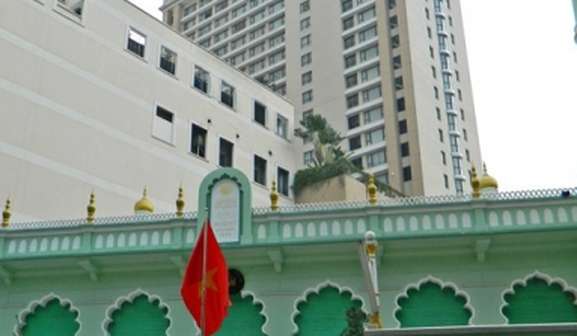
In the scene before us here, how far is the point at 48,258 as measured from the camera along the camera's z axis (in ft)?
51.2

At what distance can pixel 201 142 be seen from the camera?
31516mm

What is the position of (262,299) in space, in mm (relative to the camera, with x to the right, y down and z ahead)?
(-567, 2902, 15123)

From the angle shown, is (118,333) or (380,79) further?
(380,79)

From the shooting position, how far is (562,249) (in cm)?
1442

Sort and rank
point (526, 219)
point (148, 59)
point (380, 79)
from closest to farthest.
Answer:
point (526, 219) < point (148, 59) < point (380, 79)

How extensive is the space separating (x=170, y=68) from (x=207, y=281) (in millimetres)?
20462

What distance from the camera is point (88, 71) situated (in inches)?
1094

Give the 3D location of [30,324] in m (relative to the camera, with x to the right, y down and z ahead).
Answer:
(-6.00, 3.65, 15.70)

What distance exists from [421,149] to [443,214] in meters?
39.5

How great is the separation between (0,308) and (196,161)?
51.0 ft

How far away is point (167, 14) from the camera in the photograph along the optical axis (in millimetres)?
79066

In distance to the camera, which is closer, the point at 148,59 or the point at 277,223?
the point at 277,223

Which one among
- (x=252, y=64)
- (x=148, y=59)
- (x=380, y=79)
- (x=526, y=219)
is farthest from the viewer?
(x=252, y=64)

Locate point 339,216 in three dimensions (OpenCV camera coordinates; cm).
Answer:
(112, 106, 1515)

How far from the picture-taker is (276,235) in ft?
49.5

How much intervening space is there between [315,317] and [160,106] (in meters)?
17.4

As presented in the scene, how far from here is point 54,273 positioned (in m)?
16.0

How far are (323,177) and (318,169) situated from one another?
73cm

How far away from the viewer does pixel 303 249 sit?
15021 millimetres

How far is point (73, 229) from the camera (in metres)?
15.8

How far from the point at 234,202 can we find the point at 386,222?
11.4 feet
